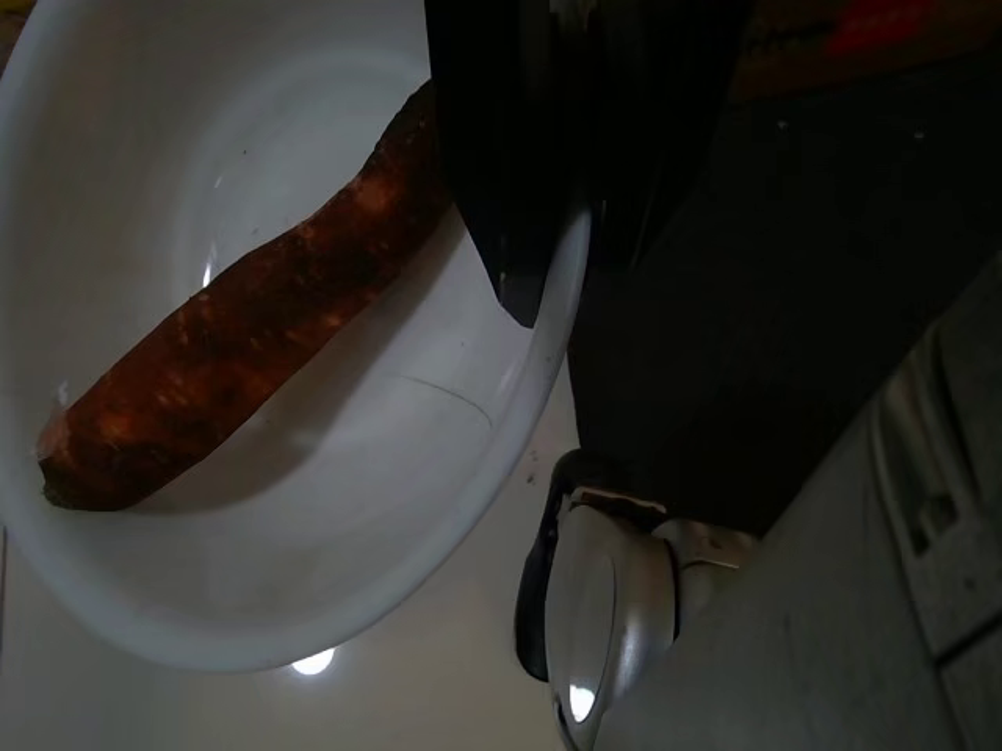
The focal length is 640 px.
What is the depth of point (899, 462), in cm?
7.7
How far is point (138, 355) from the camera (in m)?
0.127
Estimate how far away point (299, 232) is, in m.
0.123
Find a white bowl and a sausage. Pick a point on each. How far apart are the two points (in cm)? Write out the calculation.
White bowl: pixel (176, 132), depth ≈ 15.3 cm
Sausage: pixel (190, 384), depth ≈ 13.0 cm
Difference in the image plane ≈ 6.2 cm
Depth difference = 15.3 - 13.0 = 2.3 cm
Straight-line distance = √(difference in the image plane² + depth difference²) = √(6.2² + 2.3²) = 6.6 cm
